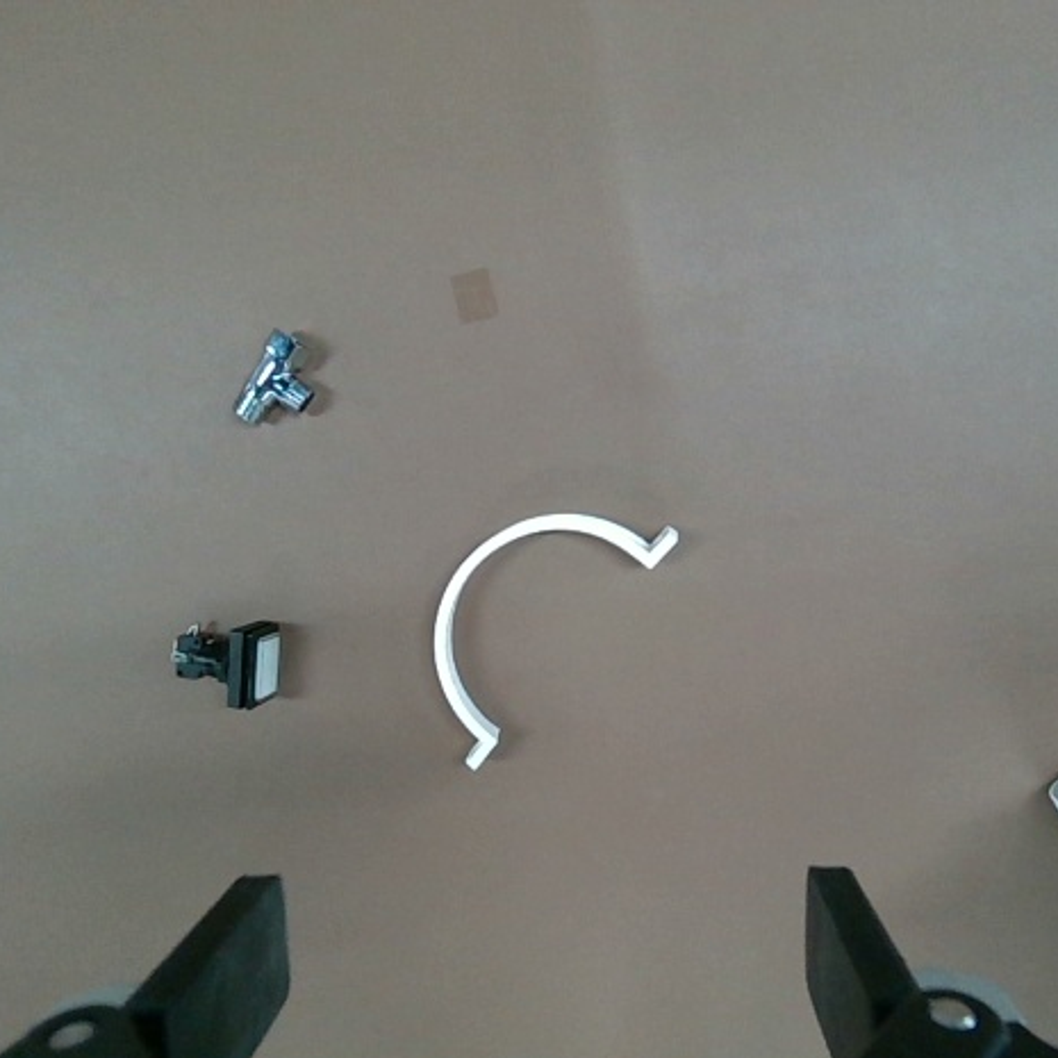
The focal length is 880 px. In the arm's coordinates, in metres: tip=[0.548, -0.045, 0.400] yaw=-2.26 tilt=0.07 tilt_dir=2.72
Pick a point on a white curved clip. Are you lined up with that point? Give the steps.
White curved clip: at (581, 524)
Going straight down, the gripper lands at: (578, 557)
Offset right in the image ≈ 0.002 m
Offset up in the image ≈ 0.023 m
Image right, in the arm's axes = (cos(yaw), sin(yaw)) = (cos(-2.26), sin(-2.26)) = (-0.636, -0.772)
Image up, in the arm's axes = (-sin(yaw), cos(yaw)) = (0.772, -0.636)
Move = offset right · image right + offset up · image up = 0.002 · (-0.636, -0.772) + 0.023 · (0.772, -0.636) = (0.016, -0.016) m
Goal = tip + move = (0.548, -0.045) + (0.016, -0.016) = (0.564, -0.061) m
Distance to move = √(0.016² + (-0.016)²) = 0.023 m
Lined up (within 0.02 m)? 0.023 ≥ 0.02, so no
